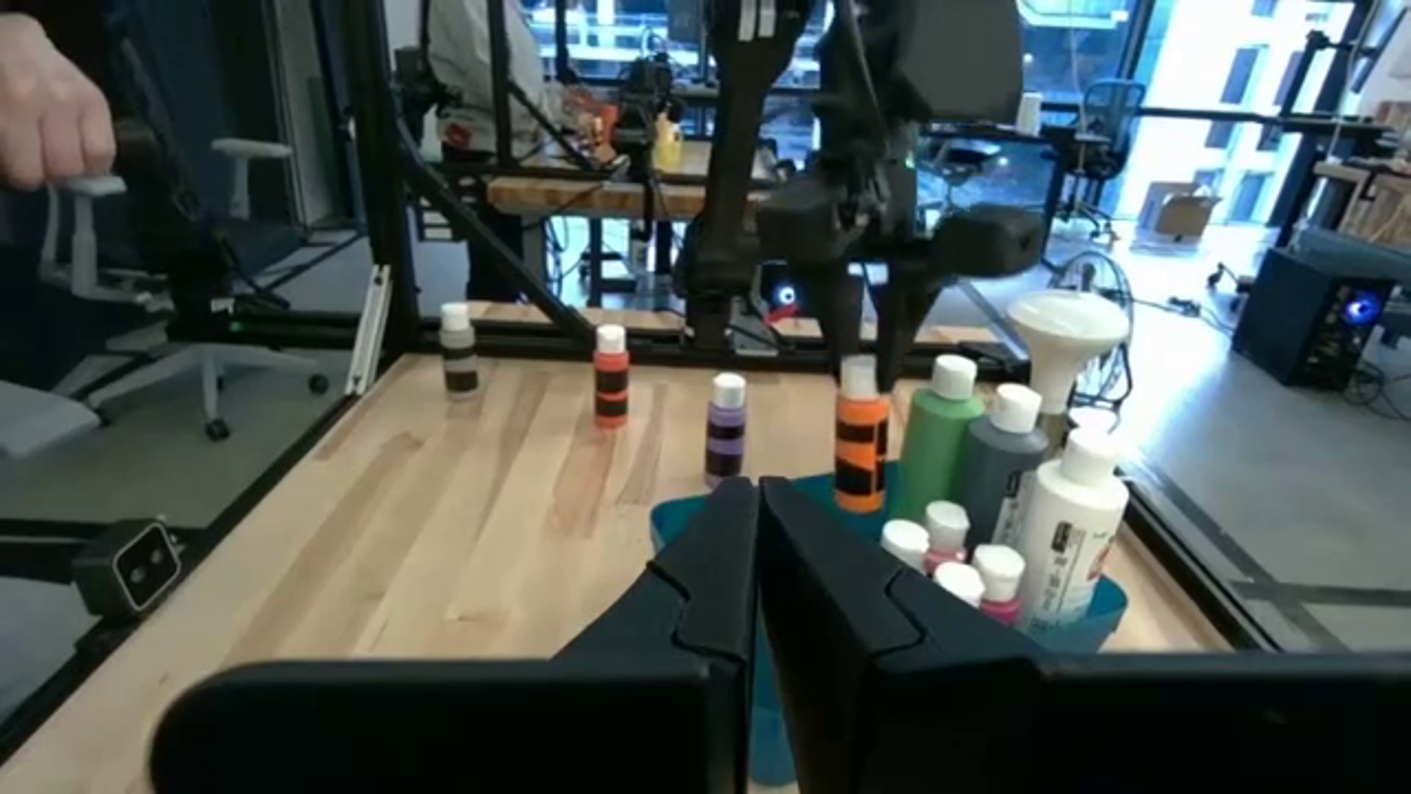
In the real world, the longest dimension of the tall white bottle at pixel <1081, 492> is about 116 mm.
